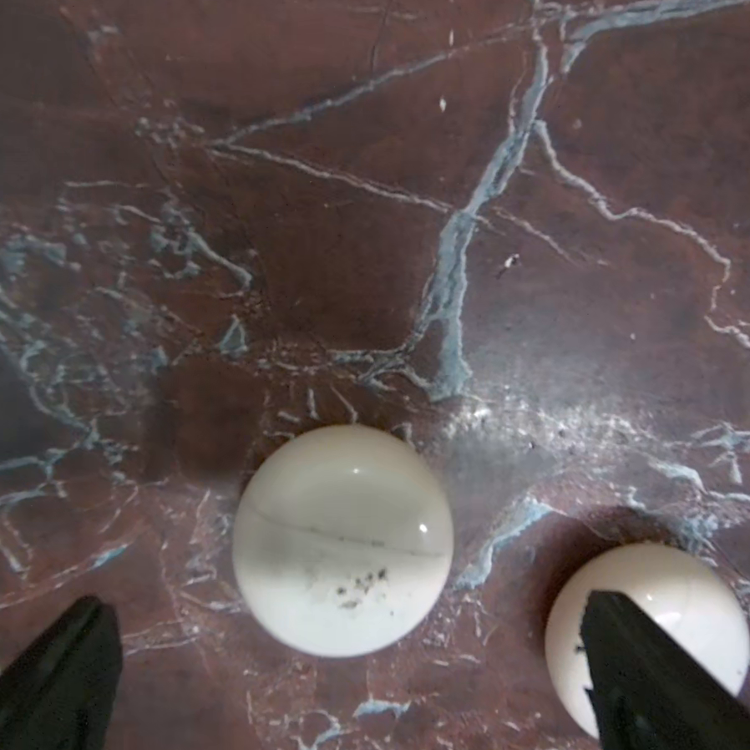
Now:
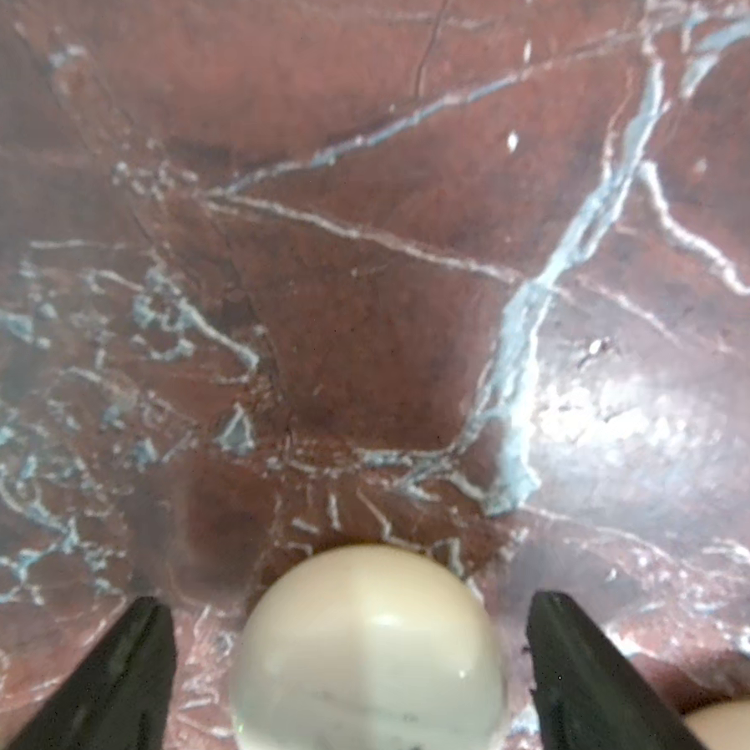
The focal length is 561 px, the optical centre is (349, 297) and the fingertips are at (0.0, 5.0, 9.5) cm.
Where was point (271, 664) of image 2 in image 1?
[268, 510]
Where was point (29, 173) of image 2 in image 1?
[67, 126]
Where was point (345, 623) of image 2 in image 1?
[324, 477]
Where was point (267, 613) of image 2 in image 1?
[258, 486]
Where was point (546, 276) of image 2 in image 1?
[471, 207]
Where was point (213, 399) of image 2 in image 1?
[214, 311]
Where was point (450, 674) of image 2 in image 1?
[408, 513]
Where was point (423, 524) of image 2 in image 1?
[383, 411]
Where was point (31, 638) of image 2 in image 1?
[54, 529]
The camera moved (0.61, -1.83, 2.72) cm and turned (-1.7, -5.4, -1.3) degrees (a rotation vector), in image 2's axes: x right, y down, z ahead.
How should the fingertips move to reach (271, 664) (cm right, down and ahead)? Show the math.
Match in image 1: (268, 510)
Lens distortion: small
With the camera's turn undone = (268, 510) rotated by (1.7, 5.4, 1.3) degrees = (317, 488)
Disparity in y = 488 - 664 = -176 px
Pixels from centre = 488 - 297 = 191 px
Depth = (focal length · move down - pixels from centre · move ahead) / disparity = (561 · (-1.83) - 191 · 2.72) / (-176) = (-1026.63 - 519.52) / (-176) = -1546.15 / (-176) = 8.8 cm
Right of the camera ≈ -1.2 cm
Down from the camera ≈ 5.4 cm
From the fingertips = (right, down, depth) - fingertips = (-1.2, 5.4, 8.8) - (0.0, 5.0, 9.5) = (-1.2, 0.4, -0.7) cm
Between the fingers? yes
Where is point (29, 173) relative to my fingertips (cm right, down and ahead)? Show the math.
Match in image 1: (67, 126)
Lens distortion: small
With the camera's turn undone = (67, 126) rotated by (1.7, 5.4, 1.3) degrees = (132, 109)
Disparity in x = 132 - 29 = 103 px
Pixels from centre = 132 - 349 = -217 px
Depth = (focal length · move right - pixels from centre · move ahead) / disparity = (561 · 0.61 - (-217) · 2.72) / 103 = (342.21 - (-590.24)) / 103 = 932.45 / 103 = 9.1 cm
Right of the camera = (x - centre x) · depth / focal length = (29 - 349) · 9.1 / 561 = -5.2 cm
Down from the camera = (y - centre y) · depth / focal length = (173 - 297) · 9.1 / 561 = -2.0 cm
From the fingertips = (right, down, depth) - fingertips = (-5.2, -2.0, 9.1) - (0.0, 5.0, 9.5) = (-5.2, -7.0, -0.4) cm
Between the fingers? no
